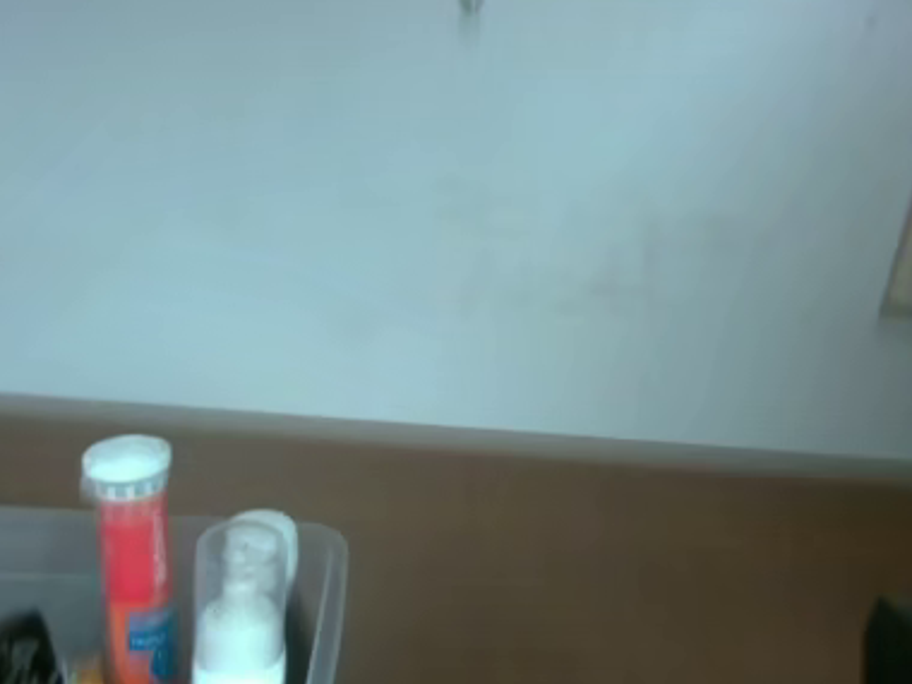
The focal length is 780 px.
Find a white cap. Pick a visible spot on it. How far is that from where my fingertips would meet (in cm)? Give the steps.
Where the fingertips would meet: at (428, 655), depth ≈ 9.5 cm
White cap: at (126, 459), depth ≈ 31.3 cm
Forward = object depth - fingertip depth = 31.3 - 9.5 = 21.8 cm
Right of the fingertips ≈ -12.2 cm
Down from the fingertips ≈ 0.1 cm
Straight-line distance = √(forward² + right² + down²) = √(21.8² + (-12.2)² + 0.1²) = 25.0 cm
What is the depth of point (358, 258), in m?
0.615
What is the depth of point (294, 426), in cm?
65.5
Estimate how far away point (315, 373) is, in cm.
65.6
